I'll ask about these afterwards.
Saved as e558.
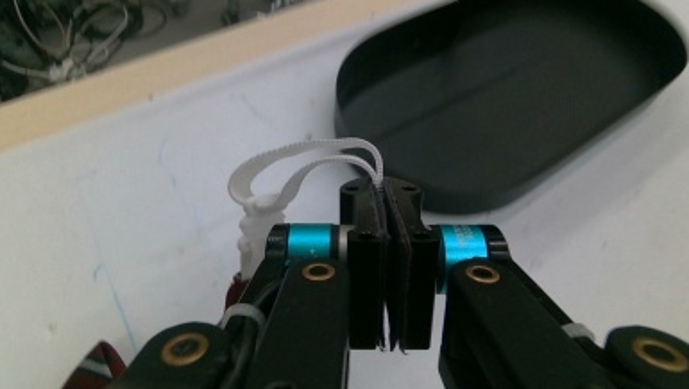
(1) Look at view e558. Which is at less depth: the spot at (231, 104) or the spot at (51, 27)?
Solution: The nearer one is the spot at (231, 104).
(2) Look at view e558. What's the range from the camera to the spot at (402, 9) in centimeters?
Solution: About 35.6 cm.
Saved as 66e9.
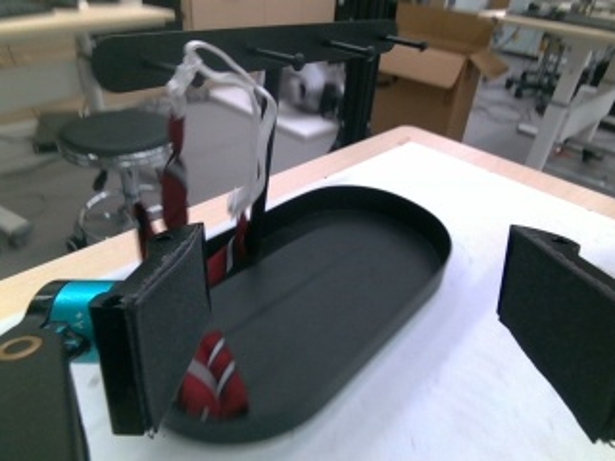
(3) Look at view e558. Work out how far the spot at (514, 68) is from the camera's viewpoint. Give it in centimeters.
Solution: The camera is 31.8 cm from the spot at (514, 68).
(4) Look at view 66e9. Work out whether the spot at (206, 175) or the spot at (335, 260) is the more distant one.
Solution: It's the spot at (206, 175).
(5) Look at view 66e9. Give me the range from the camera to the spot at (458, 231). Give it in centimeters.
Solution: Around 43.5 cm.
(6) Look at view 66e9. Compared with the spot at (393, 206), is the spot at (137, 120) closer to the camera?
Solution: no
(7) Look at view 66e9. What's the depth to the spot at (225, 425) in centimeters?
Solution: Around 22.0 cm.
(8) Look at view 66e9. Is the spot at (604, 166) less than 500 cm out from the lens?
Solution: yes
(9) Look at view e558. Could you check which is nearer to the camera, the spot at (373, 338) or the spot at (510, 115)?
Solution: Looks like the spot at (373, 338).
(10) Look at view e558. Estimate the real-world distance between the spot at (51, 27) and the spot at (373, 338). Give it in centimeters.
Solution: Roughly 157.4 cm in a straight line.
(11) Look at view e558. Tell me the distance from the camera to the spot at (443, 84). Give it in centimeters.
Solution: Roughly 30.5 cm from the viewpoint.
